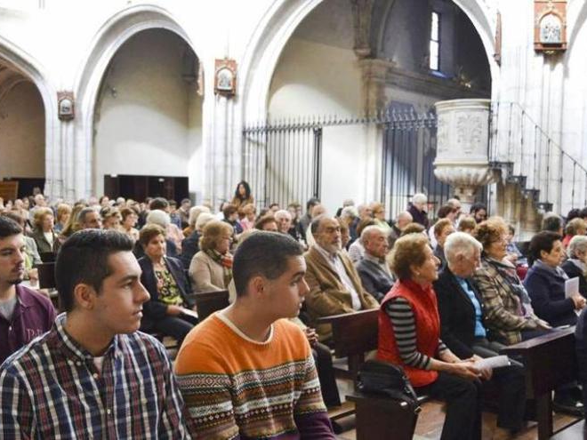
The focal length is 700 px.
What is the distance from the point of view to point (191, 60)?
18.2 metres

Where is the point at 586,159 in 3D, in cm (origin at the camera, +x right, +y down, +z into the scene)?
(416, -86, 1011)

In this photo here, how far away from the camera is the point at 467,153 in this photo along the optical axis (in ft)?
32.8

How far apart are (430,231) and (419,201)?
6.44ft

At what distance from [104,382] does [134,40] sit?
1700cm

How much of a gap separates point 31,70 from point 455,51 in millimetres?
11294

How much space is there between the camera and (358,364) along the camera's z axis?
169 inches

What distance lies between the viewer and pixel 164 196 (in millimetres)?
17534

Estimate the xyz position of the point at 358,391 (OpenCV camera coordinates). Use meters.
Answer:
(0.33, 0.87, 3.57)

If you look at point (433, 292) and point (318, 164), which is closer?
point (433, 292)

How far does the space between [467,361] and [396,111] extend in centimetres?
1358

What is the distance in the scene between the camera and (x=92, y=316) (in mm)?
1853

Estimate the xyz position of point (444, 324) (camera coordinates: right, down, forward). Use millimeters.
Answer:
(933, 645, 4368)

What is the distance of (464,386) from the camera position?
373 cm

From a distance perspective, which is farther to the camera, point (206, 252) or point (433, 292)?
point (206, 252)

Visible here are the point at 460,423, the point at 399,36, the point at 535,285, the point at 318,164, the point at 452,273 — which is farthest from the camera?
the point at 399,36

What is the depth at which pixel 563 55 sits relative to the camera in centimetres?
1007

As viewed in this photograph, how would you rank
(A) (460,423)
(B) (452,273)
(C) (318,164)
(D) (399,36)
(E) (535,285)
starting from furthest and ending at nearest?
(D) (399,36)
(C) (318,164)
(E) (535,285)
(B) (452,273)
(A) (460,423)

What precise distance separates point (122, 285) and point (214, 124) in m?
12.7

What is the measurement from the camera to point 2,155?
21.0 metres

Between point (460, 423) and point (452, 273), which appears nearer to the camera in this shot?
point (460, 423)

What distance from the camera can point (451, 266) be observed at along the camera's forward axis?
4381 millimetres

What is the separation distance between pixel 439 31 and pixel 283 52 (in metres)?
5.63
